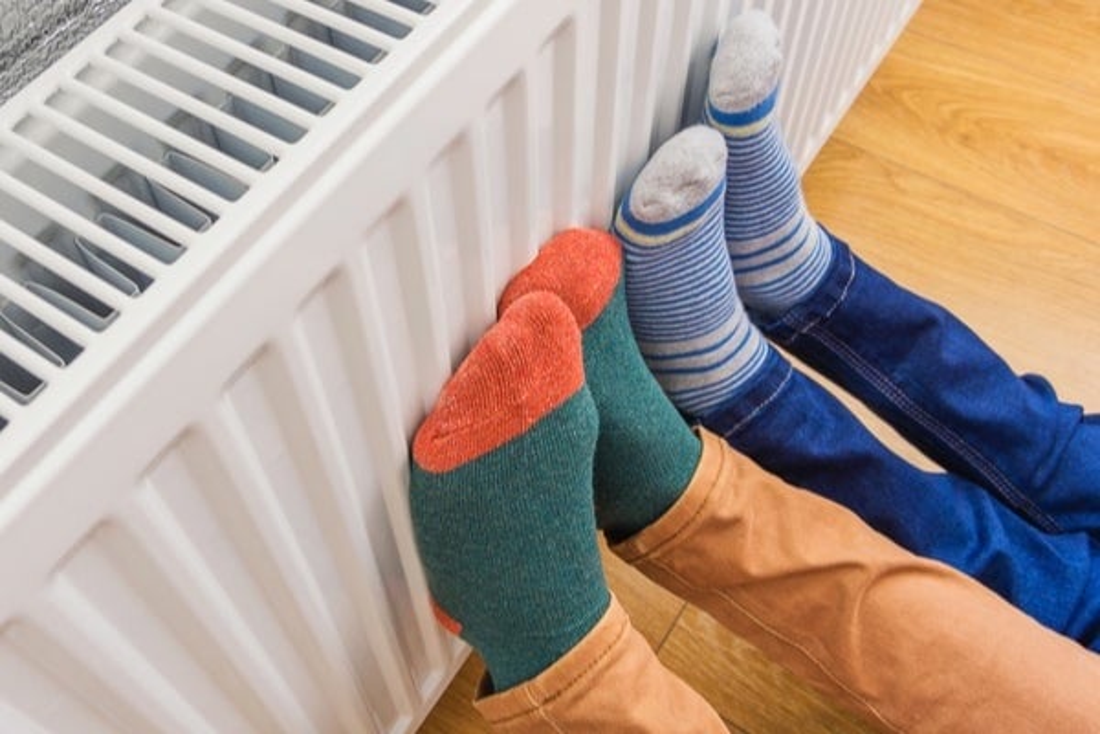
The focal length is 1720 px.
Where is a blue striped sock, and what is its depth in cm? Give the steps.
Position in the image: (763, 173)
Endpoints: (737, 19), (781, 312)
Span in the image = √((781 - 737)² + (312 - 19)²) = 296 px
Physical span ≈ 19.0 cm
Depth = focal length × physical span / span in the image = 1720 × 19.0 / 296 = 110.4 cm
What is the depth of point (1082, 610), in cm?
107.9
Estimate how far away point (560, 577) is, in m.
0.967
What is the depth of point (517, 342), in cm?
91.2
